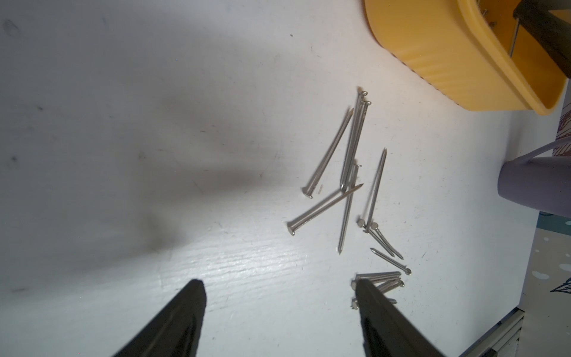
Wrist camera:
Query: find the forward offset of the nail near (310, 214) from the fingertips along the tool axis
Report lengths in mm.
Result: 63 millimeters
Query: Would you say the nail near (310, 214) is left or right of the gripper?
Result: Right
